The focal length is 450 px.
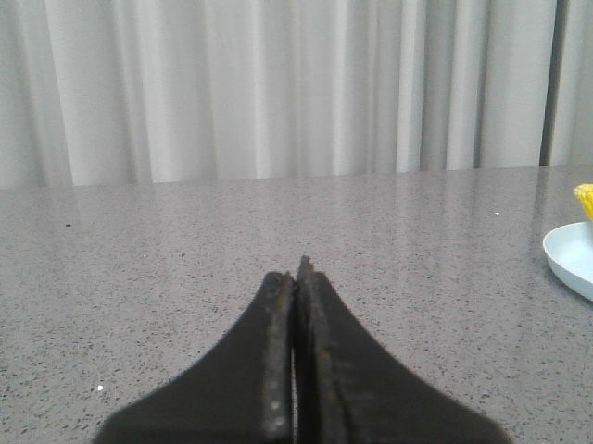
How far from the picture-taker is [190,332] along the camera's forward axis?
0.32 metres

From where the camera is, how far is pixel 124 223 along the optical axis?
1.835 feet

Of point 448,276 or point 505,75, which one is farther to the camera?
point 505,75

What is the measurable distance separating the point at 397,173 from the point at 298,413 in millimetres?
692

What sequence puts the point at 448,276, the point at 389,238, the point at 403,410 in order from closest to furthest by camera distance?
the point at 403,410
the point at 448,276
the point at 389,238

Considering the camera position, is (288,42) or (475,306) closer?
(475,306)

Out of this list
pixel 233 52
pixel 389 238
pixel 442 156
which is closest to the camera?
pixel 389 238

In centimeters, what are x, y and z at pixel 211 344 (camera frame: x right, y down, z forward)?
(-5.7, 9.5, 30.2)

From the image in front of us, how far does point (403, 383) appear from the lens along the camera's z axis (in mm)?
70

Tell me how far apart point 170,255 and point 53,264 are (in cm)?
11.1

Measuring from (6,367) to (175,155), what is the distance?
493 millimetres

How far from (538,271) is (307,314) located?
0.35 metres

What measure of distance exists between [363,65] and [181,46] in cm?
28.7

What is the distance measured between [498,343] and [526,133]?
57.3cm

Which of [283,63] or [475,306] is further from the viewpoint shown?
[283,63]

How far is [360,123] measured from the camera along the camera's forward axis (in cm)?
75.3

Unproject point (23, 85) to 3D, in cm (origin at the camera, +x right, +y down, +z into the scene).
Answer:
(-43.3, -18.4, 72.5)

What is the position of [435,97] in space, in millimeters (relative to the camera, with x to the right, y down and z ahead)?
(229, -173, 757)

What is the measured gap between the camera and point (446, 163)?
0.78 meters

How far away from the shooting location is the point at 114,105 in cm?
73.5

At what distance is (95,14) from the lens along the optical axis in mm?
693

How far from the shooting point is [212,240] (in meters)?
0.49

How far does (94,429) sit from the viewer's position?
23.5cm
